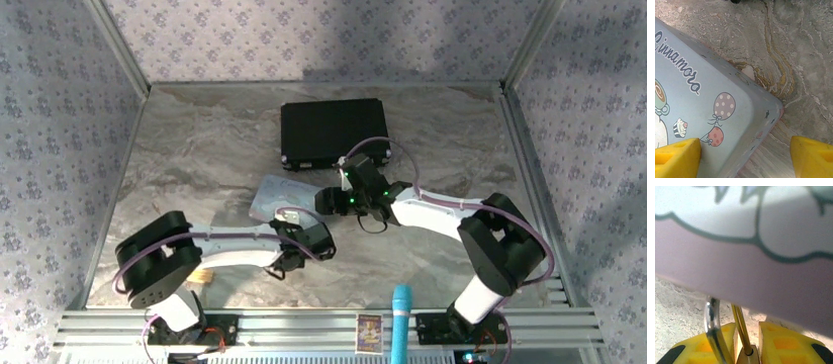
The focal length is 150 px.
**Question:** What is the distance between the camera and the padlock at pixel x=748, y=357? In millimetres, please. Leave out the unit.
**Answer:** 84

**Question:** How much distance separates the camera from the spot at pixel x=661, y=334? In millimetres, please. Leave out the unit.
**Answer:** 116

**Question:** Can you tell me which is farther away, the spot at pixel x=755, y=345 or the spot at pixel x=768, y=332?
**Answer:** spot at pixel x=755, y=345

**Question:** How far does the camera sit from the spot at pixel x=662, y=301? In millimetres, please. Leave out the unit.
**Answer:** 116

